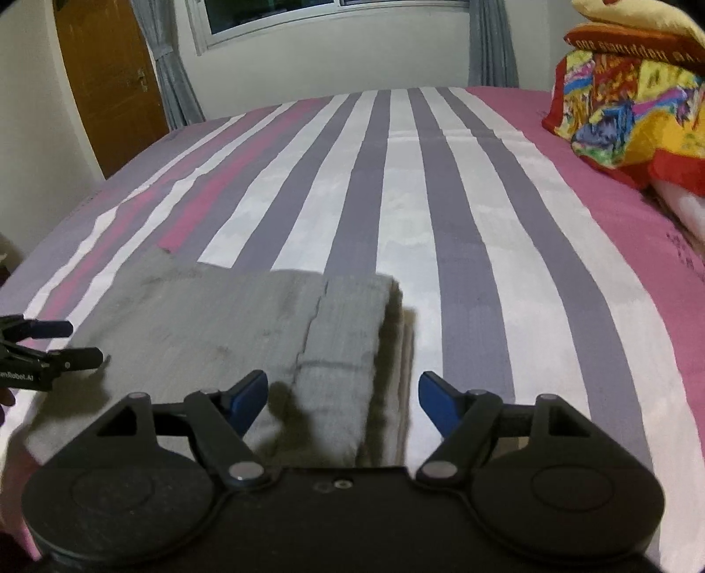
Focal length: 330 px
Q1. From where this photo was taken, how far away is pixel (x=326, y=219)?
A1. About 34.2 centimeters

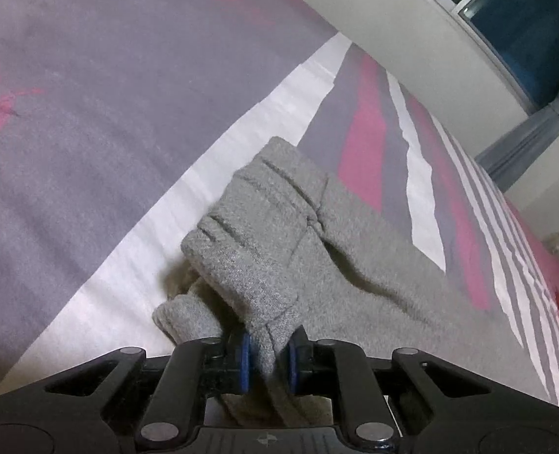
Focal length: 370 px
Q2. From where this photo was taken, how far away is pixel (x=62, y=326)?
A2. About 10.2 centimeters

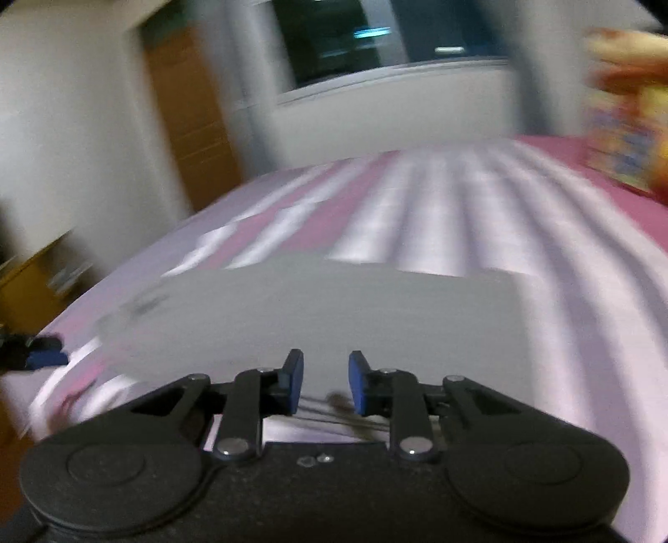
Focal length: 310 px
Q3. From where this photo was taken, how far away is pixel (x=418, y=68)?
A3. About 148.1 centimeters

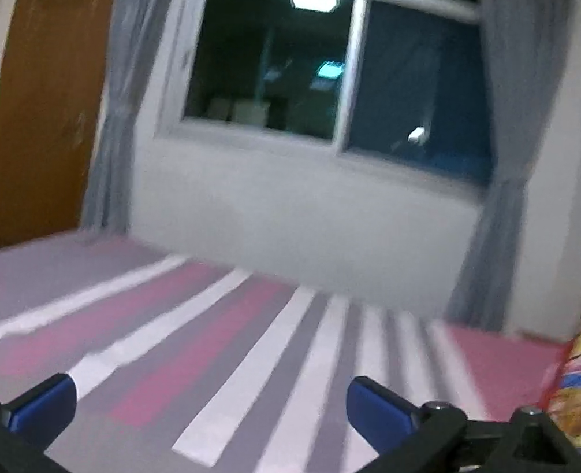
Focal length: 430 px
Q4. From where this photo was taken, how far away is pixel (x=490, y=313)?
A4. About 169.1 centimeters

